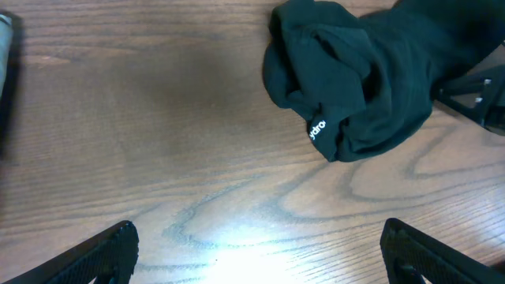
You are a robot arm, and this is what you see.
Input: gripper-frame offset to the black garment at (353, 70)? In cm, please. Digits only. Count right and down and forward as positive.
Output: [+9.6, -2.5, +18.3]
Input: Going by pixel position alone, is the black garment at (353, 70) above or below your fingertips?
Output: above
